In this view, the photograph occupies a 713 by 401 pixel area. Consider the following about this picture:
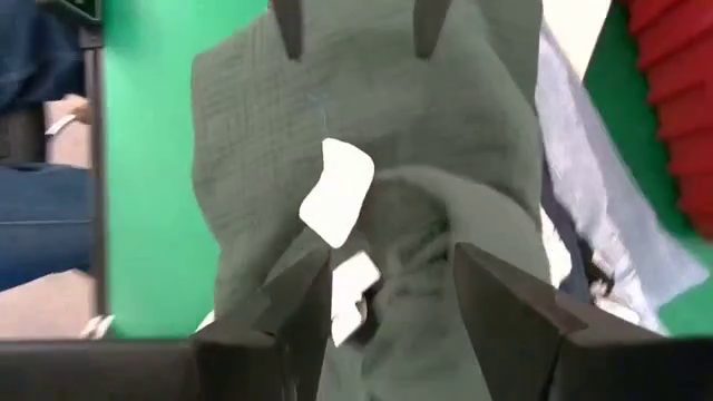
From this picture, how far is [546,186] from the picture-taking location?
0.881 ft

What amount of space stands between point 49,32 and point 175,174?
402mm

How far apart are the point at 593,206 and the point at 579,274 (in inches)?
2.38

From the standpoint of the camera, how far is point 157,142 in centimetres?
35.4

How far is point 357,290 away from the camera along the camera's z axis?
0.185 metres

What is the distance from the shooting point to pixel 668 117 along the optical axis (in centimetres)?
30.1

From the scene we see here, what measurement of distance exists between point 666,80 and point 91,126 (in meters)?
0.526

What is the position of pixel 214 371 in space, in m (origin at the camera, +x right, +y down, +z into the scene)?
(-0.015, 0.018, 0.039)

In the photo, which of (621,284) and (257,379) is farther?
(621,284)

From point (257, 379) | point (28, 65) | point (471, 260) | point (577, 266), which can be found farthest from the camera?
point (28, 65)

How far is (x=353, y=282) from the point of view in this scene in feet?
0.613

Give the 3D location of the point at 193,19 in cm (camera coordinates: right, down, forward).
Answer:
(-16.1, -18.1, 35.5)

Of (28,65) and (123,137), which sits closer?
(123,137)

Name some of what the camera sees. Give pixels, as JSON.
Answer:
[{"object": "olive cloth", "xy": [379, 145]}]

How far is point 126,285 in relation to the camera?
13.85 inches

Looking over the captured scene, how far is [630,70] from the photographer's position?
1.048 feet

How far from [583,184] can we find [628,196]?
5.2 cm

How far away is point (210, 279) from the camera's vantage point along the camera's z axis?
13.61 inches
